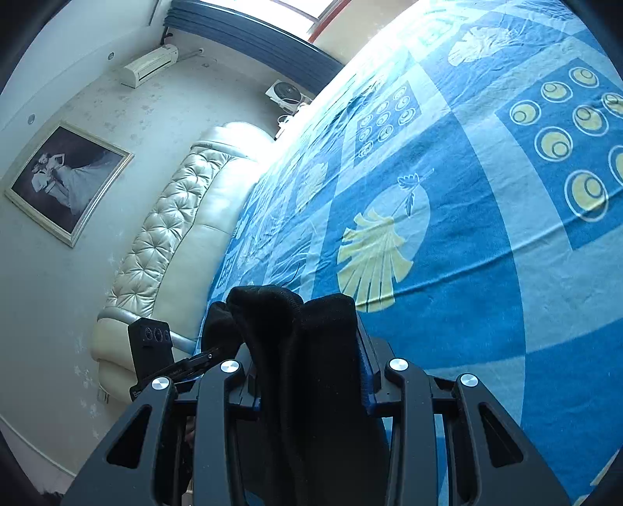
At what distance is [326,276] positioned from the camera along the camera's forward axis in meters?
0.278

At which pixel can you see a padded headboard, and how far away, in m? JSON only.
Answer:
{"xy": [164, 233], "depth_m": 1.139}

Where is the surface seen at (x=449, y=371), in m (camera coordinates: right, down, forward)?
(0.080, 0.066, 0.115)

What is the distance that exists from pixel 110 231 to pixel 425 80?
173.9 cm

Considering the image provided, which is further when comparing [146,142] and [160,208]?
[146,142]

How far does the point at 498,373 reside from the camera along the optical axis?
9.0 cm

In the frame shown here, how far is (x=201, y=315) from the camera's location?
3.446 feet

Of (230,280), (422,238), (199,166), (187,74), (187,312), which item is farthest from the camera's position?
(187,74)

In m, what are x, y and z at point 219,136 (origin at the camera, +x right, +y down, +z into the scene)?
(-0.699, -0.922, 1.489)

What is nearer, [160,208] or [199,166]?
[160,208]

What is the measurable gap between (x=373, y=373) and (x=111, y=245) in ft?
5.542

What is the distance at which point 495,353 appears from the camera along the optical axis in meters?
0.095

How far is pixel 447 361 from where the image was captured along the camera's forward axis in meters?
0.119

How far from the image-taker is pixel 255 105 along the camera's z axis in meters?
2.137

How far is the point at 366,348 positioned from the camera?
8.6 centimetres

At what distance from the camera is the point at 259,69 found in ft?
7.124

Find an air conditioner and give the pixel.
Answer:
(148,69)

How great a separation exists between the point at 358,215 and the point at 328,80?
280.6 cm

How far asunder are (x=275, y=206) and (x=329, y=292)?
0.515 metres
